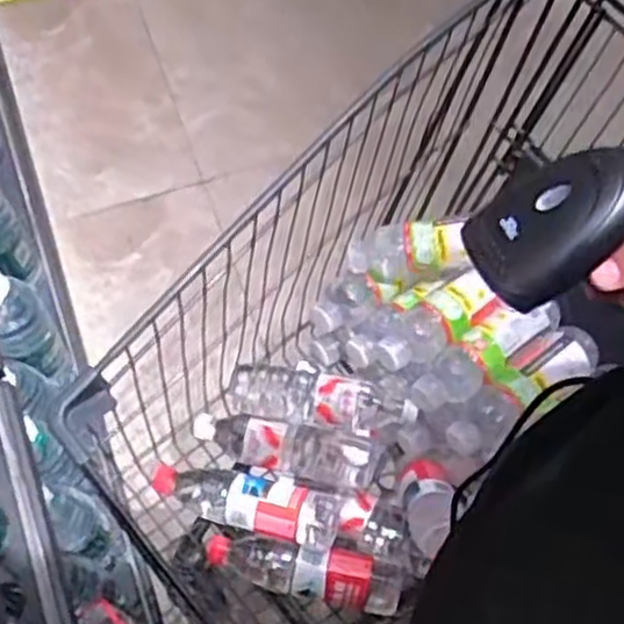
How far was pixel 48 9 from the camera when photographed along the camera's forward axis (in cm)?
198.9

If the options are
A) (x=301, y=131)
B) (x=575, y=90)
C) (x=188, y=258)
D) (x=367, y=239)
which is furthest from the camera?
(x=301, y=131)

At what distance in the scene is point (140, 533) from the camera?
3.334 feet

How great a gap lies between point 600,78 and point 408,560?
0.575m

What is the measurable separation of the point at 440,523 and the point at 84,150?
4.058 feet

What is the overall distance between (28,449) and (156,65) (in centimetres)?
111.9

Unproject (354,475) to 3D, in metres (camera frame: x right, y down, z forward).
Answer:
(0.052, 0.200, 1.024)

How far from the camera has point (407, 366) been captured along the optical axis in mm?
1028

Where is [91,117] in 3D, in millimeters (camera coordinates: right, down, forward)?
(-463, -402, 1851)

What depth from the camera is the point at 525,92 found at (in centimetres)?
100.3

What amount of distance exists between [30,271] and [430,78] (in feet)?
2.574

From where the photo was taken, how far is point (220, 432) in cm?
107.2

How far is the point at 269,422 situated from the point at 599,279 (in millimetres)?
664

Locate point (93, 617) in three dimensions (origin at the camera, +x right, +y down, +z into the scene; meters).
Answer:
(-0.259, 0.362, 0.984)

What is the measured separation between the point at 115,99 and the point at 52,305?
0.593 metres

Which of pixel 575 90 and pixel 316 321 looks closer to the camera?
pixel 575 90

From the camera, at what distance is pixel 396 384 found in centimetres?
103.5

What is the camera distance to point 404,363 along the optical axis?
3.318ft

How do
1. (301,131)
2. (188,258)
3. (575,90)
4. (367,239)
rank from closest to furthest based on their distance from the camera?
(575,90) → (367,239) → (188,258) → (301,131)

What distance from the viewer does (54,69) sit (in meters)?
1.924

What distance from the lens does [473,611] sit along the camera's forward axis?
42.5 cm

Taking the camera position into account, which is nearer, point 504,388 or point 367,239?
point 504,388

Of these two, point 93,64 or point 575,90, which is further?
point 93,64
